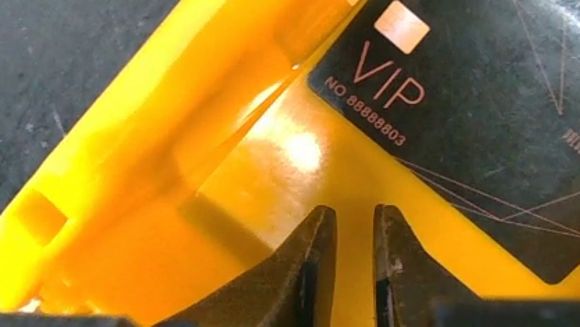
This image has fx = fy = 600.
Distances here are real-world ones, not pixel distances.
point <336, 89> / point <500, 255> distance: 2.4 inches.
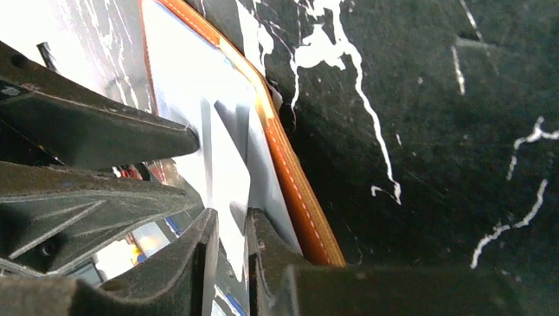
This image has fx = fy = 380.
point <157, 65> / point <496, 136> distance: 6.4 inches.
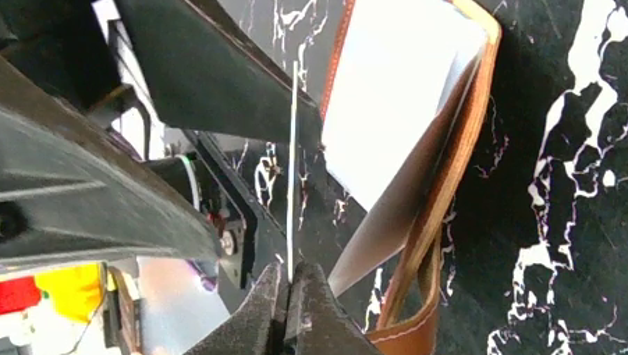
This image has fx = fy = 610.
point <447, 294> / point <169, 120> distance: 5.2 inches.
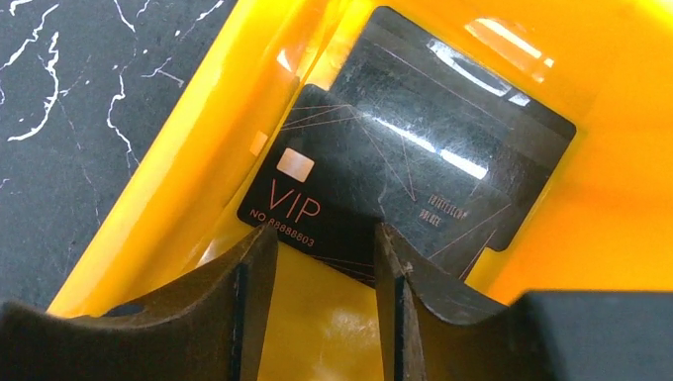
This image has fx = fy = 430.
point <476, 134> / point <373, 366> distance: 3.7 inches.
